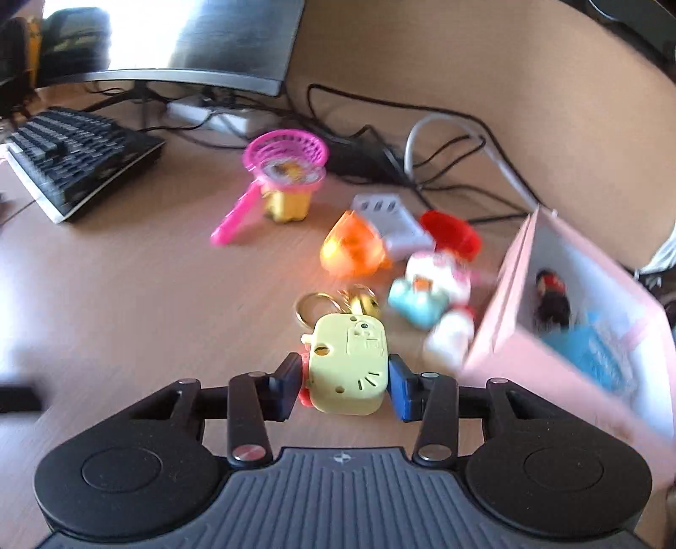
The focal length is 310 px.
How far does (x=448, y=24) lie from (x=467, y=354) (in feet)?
1.123

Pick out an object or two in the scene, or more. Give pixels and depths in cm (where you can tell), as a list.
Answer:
- pink box (562,358)
- red cap (452,236): 28.6 cm
- wooden desk (126,295): 17.5 cm
- yellow cup (289,199): 23.8 cm
- yellow cat-face keychain toy (346,365): 12.3 cm
- pink toy net (278,169)

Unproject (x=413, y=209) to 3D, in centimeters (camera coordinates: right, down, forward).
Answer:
(7.6, -7.8, 31.6)

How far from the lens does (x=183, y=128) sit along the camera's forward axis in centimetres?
36.8

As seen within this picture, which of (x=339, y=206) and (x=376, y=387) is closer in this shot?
(x=376, y=387)

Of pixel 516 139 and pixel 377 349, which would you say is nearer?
pixel 377 349

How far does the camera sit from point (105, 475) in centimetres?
3.8

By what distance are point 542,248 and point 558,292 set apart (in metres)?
0.052

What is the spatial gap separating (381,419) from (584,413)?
11.5cm

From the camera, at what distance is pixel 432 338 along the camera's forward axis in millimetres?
185

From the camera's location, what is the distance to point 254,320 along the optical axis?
0.185 meters

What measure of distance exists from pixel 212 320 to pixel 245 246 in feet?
0.234

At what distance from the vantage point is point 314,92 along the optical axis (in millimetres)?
366

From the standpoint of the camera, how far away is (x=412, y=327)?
206 millimetres

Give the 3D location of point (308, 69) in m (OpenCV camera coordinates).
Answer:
(-0.043, -0.286, 0.348)

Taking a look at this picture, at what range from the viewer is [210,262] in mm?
211

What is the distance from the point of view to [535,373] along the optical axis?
0.128 meters

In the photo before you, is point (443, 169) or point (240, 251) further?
point (443, 169)
